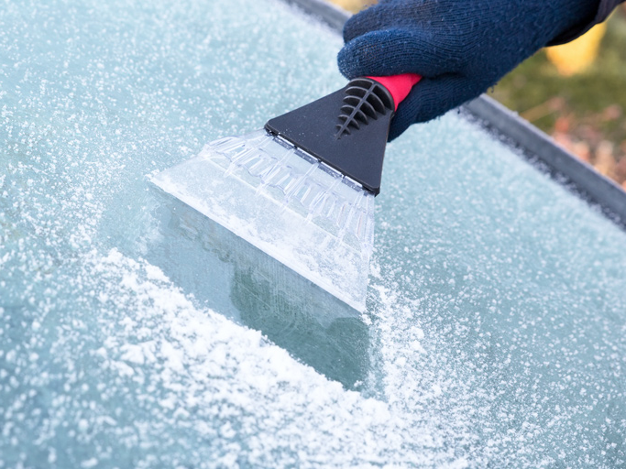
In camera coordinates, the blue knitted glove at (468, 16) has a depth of 48.5 centimeters.
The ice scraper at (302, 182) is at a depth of 43.8 centimeters.
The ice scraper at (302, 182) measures 10.3 centimeters across.
